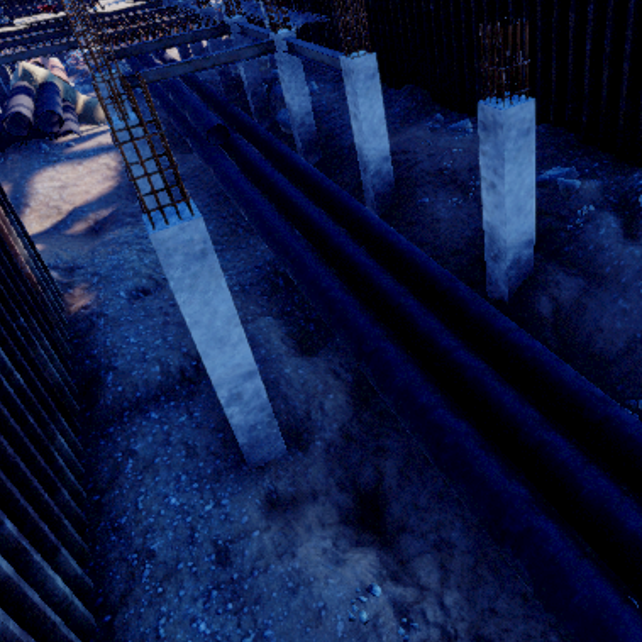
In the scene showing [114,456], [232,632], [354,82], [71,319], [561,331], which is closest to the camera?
[232,632]

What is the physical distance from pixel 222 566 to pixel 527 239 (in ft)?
21.6

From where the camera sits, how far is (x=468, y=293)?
864 cm

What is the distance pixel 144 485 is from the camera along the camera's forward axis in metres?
9.13

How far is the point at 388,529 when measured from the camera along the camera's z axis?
28.1 ft

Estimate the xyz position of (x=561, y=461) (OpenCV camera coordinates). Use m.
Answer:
(2.72, 1.54, 6.13)

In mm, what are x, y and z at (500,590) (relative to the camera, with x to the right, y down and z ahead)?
(2284, 3291, 7157)

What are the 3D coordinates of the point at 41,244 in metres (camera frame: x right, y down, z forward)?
(-8.31, -2.46, 17.30)

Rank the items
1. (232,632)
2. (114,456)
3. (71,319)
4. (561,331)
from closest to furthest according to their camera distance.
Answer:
(232,632)
(561,331)
(114,456)
(71,319)

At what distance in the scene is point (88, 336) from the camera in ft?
39.1

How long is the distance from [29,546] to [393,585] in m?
4.22

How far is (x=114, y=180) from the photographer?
2068 cm

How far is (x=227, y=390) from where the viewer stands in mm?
7859

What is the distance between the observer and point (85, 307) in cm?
1280

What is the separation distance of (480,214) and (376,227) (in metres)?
2.44

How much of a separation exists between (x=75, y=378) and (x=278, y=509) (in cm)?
503

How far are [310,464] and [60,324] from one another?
6.08m

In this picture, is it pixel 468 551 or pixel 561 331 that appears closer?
pixel 468 551

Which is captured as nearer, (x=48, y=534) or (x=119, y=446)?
(x=48, y=534)

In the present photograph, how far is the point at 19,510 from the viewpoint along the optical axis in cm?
686

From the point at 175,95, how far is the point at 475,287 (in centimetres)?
1512

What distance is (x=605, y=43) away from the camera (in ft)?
32.1

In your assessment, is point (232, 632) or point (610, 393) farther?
point (610, 393)
